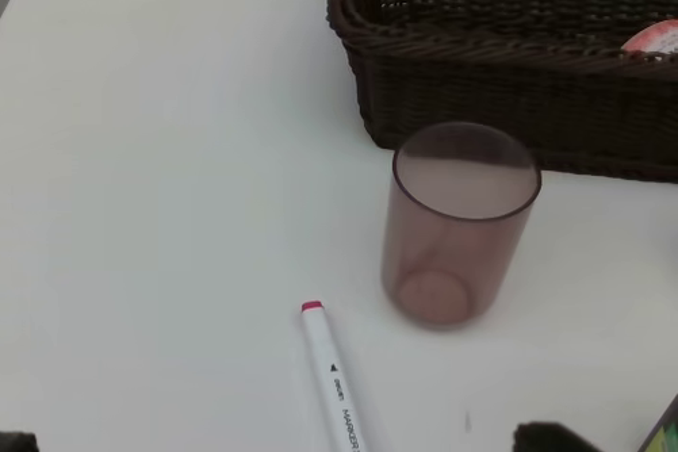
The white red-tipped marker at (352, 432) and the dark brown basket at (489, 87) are 7.7 inches apart.
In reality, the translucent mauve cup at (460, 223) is 2.3 inches wide.
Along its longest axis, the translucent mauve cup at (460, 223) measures 3.9 inches.
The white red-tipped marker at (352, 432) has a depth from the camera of 14.1 inches.
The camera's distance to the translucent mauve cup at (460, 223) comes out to 13.4 inches.
